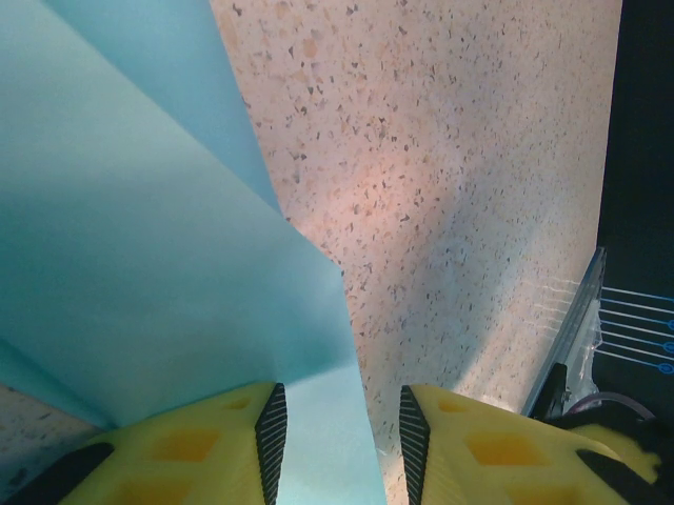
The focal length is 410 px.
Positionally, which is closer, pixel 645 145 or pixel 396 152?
pixel 396 152

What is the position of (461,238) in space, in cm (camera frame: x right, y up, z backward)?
(5.3, 0.6, -17.4)

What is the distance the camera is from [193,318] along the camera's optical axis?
78 millimetres

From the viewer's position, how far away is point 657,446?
0.13m

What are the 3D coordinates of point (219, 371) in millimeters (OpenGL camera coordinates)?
(-24, -25, -85)

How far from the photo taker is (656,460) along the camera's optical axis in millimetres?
124

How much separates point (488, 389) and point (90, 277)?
9.05 inches

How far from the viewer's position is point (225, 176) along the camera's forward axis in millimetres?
80

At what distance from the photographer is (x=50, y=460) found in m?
0.07

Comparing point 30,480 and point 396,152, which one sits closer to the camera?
point 30,480

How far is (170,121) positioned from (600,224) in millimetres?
559

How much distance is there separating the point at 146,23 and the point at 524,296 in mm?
264

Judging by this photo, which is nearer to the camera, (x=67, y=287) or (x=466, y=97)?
(x=67, y=287)

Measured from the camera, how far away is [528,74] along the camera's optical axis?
0.21m

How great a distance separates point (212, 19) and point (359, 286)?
0.254ft

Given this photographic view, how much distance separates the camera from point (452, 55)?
143 millimetres

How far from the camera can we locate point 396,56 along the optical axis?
0.388 feet

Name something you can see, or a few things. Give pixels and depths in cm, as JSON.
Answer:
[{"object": "speckled table", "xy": [454, 211], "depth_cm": 16.5}]
